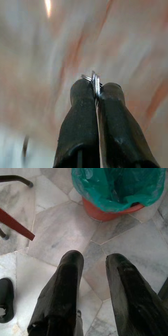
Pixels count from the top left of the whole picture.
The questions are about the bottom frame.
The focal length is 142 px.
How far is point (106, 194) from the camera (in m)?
0.455
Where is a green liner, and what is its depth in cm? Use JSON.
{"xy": [118, 186], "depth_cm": 62.1}
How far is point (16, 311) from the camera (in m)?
0.630
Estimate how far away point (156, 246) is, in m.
0.676
